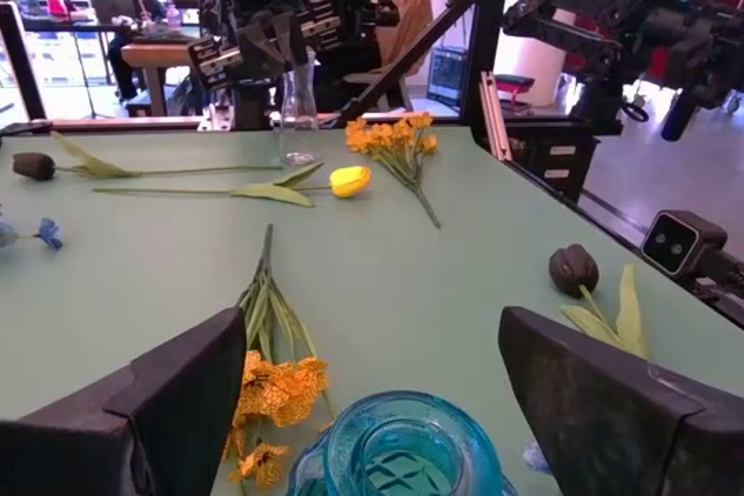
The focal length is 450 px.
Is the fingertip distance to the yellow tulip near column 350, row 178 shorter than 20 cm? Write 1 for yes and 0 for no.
0

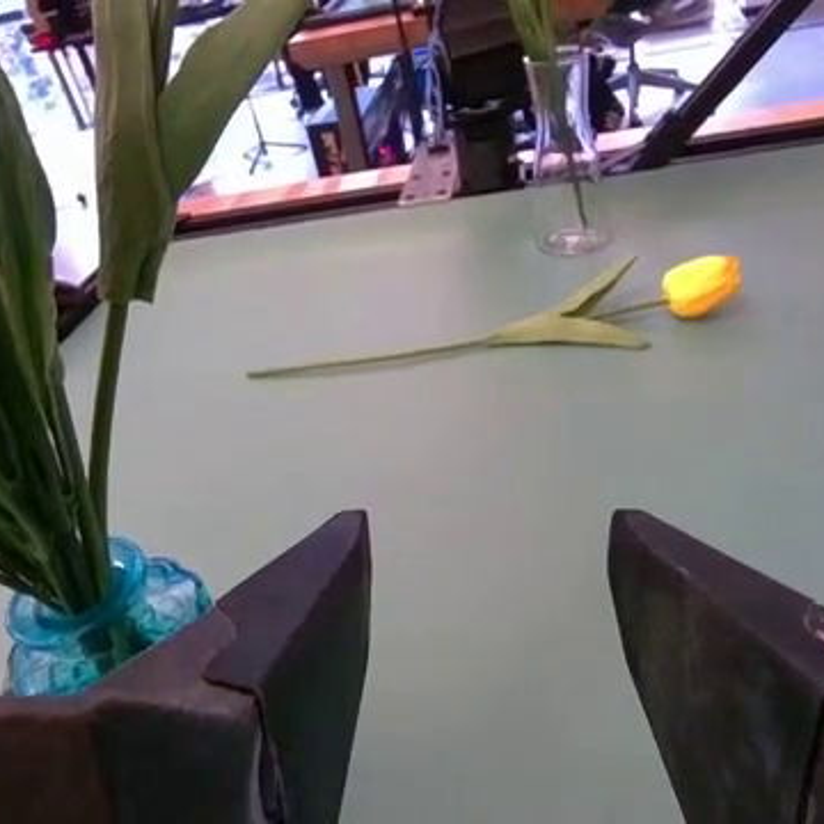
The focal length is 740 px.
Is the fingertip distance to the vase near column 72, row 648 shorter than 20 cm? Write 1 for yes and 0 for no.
1

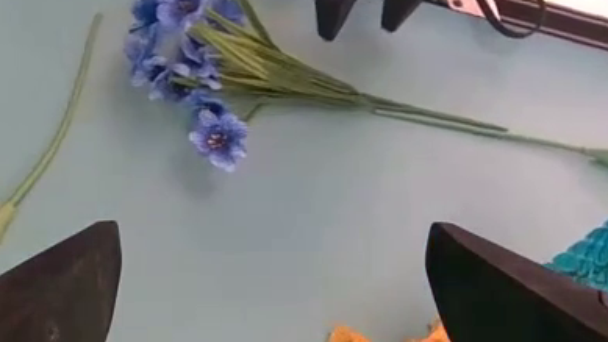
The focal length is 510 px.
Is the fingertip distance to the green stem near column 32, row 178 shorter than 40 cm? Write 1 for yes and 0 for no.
1

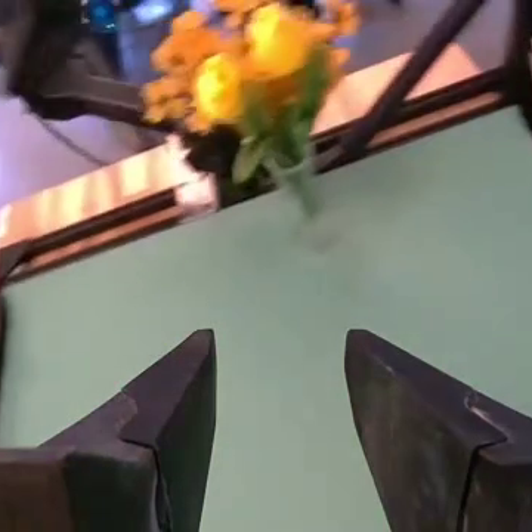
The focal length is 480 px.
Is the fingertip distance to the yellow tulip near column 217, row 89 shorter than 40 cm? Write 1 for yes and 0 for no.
1

